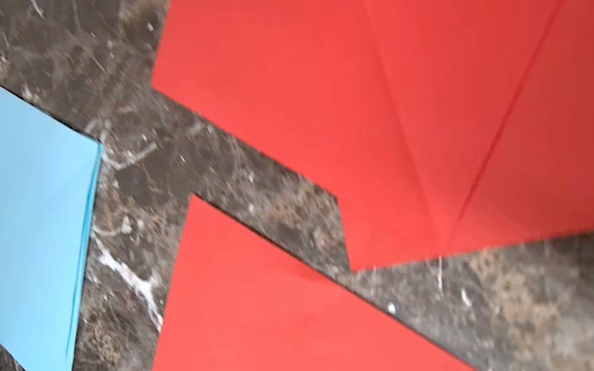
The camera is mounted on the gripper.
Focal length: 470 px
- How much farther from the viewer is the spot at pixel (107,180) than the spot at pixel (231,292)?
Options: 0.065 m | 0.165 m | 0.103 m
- 0.065 m
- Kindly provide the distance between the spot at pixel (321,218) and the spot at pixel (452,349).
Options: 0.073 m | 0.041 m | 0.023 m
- 0.073 m
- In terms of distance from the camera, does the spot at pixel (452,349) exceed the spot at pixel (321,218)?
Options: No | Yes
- No
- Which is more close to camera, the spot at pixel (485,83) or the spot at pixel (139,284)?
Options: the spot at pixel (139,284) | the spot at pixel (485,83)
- the spot at pixel (485,83)
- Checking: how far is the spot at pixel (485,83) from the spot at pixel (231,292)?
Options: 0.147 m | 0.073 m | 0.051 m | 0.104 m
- 0.147 m
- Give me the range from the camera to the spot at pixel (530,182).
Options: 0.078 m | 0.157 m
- 0.157 m
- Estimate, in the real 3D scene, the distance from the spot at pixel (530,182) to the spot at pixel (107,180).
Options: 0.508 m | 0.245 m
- 0.245 m
